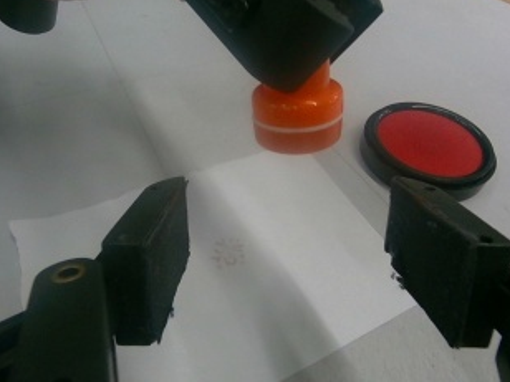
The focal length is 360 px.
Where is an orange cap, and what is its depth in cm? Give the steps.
Location: (298, 114)
Edge pixels: (255, 130), (341, 99)
Size in pixels = √((341 − 255)² + (130 − 99)²) = 91 px
Physical size ≈ 2.4 cm
Distance = focal length × physical size / size in pixels = 360 × 2.4 / 91 = 9.5 cm
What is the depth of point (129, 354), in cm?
12.7
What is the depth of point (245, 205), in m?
0.17
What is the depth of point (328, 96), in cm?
9.2
